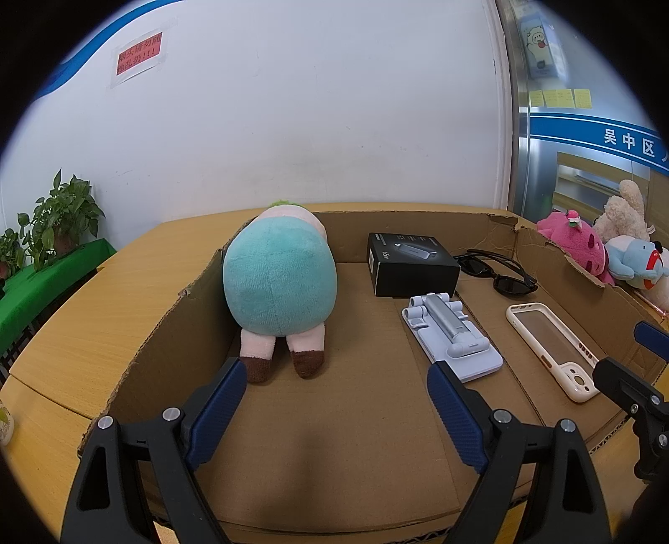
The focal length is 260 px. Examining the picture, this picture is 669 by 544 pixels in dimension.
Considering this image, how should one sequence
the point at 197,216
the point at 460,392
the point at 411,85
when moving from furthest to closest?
the point at 197,216
the point at 411,85
the point at 460,392

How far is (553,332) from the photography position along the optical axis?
21.1 centimetres

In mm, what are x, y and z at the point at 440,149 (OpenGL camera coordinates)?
(358, 480, -735)

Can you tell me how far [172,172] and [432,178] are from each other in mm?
905

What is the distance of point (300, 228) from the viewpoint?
0.190 meters

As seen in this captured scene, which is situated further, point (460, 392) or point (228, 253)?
point (228, 253)

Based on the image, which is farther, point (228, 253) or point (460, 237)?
point (460, 237)

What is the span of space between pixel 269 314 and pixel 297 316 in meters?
0.021

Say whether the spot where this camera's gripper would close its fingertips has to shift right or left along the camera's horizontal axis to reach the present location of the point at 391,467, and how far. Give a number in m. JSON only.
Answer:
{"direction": "right", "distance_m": 0.033}

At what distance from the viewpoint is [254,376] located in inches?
7.04

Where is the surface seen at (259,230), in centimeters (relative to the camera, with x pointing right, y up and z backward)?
(-5.6, 4.4, -17.9)

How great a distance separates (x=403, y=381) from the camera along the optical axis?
184mm

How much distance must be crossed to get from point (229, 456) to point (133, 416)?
2.74 inches

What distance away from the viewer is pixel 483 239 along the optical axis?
36.6 centimetres

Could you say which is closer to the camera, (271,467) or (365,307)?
(271,467)

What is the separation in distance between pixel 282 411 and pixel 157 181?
36.88 inches

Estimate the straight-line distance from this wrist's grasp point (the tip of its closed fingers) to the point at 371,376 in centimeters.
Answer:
7.3

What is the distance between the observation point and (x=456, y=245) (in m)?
0.368

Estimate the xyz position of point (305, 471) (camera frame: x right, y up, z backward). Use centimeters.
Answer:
(-1.8, -10.7, -12.3)

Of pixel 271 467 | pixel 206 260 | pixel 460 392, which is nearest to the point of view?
pixel 460 392

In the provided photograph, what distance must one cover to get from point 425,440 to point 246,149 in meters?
0.851

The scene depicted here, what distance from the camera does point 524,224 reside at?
2.174 feet

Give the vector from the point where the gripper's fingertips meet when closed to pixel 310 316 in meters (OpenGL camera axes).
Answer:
(-0.018, 0.015, -0.057)

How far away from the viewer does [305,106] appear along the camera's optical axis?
645 millimetres

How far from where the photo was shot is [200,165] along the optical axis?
0.699 meters

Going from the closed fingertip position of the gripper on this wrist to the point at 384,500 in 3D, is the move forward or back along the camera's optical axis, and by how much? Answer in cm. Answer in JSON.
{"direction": "back", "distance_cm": 2.5}

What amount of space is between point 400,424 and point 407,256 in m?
0.185
